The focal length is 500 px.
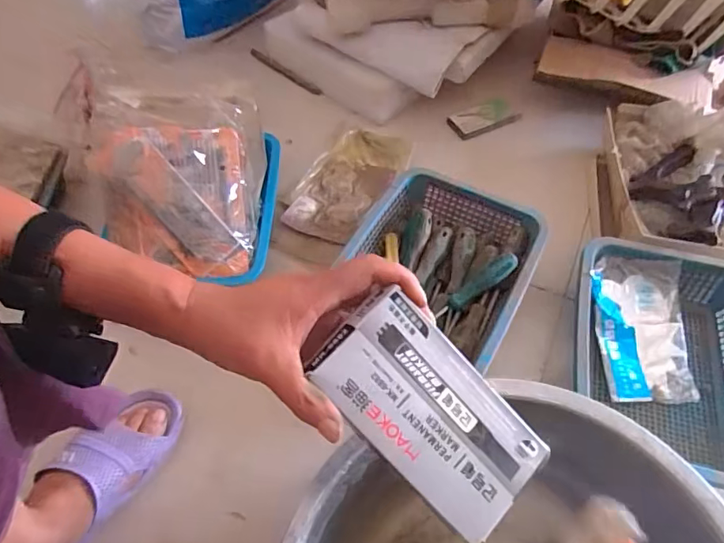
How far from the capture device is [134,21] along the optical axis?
3.275ft

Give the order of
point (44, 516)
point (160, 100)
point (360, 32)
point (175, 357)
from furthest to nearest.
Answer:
point (360, 32)
point (160, 100)
point (175, 357)
point (44, 516)

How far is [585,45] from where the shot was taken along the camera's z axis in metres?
0.865

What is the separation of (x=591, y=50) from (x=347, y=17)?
426 millimetres

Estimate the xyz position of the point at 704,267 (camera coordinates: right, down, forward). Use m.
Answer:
(0.437, -0.005, 0.626)

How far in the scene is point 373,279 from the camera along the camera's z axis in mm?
302

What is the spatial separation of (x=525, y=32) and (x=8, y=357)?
0.918 metres

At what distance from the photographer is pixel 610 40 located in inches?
32.71

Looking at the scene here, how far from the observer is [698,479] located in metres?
0.414

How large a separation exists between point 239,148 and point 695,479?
2.009 feet

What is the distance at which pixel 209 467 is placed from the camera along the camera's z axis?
0.570 m

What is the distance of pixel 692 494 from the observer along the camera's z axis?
41.3 centimetres

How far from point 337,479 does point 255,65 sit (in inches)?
33.68

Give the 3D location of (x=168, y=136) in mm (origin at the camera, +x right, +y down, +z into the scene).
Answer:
(-252, -176, 657)

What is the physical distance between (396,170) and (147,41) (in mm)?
610

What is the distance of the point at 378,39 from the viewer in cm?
82.3

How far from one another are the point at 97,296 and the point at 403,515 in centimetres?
36.9

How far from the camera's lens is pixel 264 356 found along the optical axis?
28.6 centimetres

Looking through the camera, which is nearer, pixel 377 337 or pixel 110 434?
pixel 377 337

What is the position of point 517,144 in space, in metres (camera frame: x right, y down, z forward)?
(0.273, -0.223, 0.870)

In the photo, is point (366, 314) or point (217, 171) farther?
point (217, 171)

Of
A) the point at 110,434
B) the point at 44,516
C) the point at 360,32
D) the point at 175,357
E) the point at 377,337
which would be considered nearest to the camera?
the point at 377,337

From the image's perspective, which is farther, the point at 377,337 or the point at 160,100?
the point at 160,100
